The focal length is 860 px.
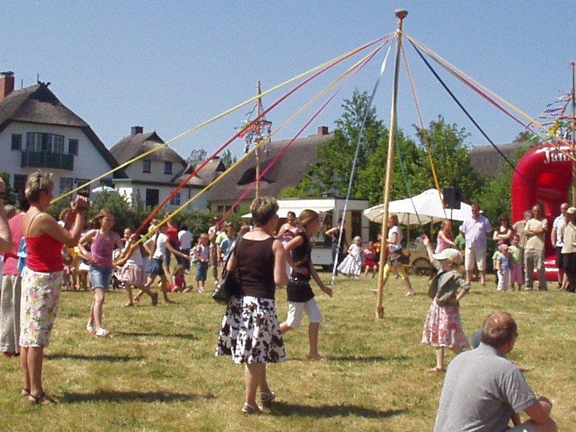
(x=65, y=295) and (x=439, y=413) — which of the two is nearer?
(x=439, y=413)

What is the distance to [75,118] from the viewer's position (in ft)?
158

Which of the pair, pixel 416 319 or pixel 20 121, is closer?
pixel 416 319

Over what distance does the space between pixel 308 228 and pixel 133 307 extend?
20.8 ft

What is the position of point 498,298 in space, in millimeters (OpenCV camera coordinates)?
(3739, 1461, 15379)

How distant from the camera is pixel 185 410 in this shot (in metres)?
6.77

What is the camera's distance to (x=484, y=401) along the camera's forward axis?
4.08 meters

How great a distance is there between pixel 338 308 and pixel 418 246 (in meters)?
12.5

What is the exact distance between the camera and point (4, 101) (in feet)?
163

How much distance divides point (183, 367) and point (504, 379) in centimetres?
500

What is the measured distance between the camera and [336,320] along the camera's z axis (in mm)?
12192

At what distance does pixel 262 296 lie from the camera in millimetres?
6411

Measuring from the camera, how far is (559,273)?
17.6 m

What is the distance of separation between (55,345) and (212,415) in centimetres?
383

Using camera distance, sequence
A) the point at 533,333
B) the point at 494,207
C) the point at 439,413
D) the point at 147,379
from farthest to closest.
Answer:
the point at 494,207 → the point at 533,333 → the point at 147,379 → the point at 439,413

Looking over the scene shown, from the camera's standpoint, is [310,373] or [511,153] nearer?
[310,373]

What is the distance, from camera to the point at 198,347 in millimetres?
9789

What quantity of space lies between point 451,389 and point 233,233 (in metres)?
16.9

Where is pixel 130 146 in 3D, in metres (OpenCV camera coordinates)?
(-12.31, -5.43, 66.70)

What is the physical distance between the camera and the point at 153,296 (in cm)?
1472

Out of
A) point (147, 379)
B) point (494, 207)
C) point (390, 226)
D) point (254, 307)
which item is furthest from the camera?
point (494, 207)

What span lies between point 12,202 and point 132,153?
26129mm

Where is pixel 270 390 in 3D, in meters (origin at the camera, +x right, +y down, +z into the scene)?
(-0.15, 1.47, 7.30)
